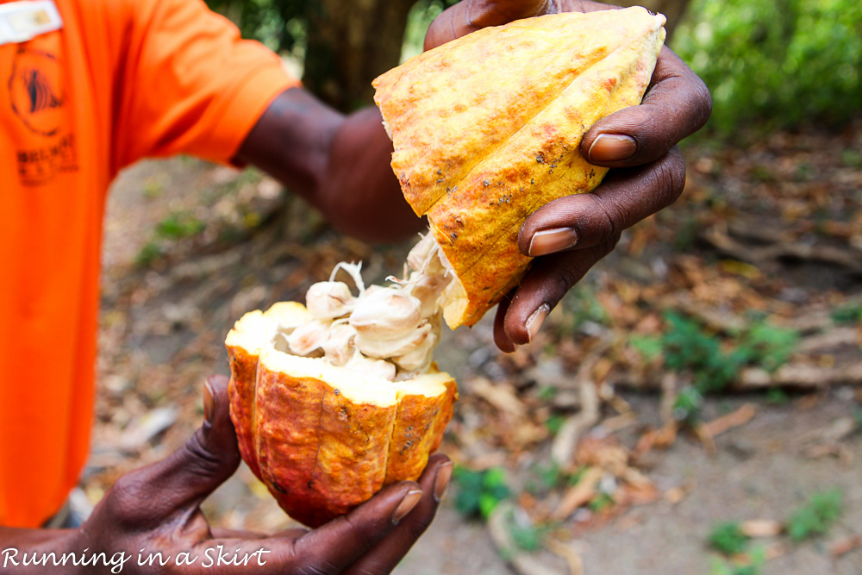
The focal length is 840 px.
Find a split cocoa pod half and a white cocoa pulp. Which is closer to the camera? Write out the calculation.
Split cocoa pod half: at (508, 134), depth: about 28.4 cm
White cocoa pulp: at (377, 318), depth: about 31.3 cm
Comparison: 28.4 < 31.3
Answer: split cocoa pod half
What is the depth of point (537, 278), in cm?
29.4
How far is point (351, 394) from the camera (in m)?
0.286
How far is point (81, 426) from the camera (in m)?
0.439
